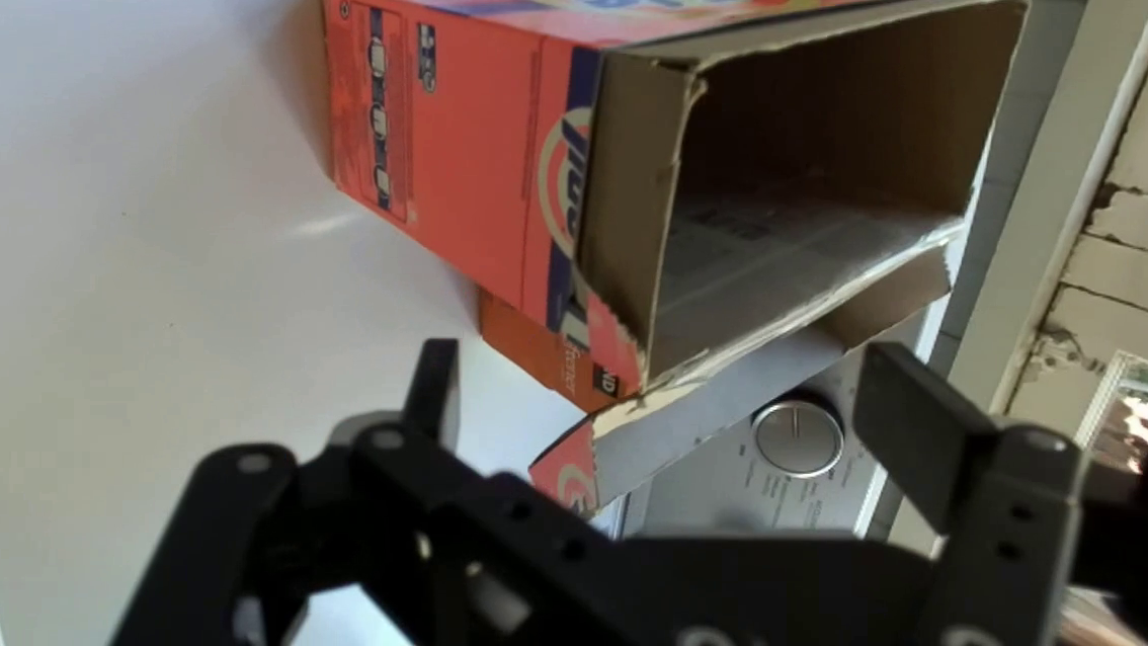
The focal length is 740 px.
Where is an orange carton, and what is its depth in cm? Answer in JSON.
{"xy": [670, 143], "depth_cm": 20.5}
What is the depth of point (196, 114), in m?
0.326
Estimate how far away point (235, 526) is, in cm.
9.4
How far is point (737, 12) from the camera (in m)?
0.263
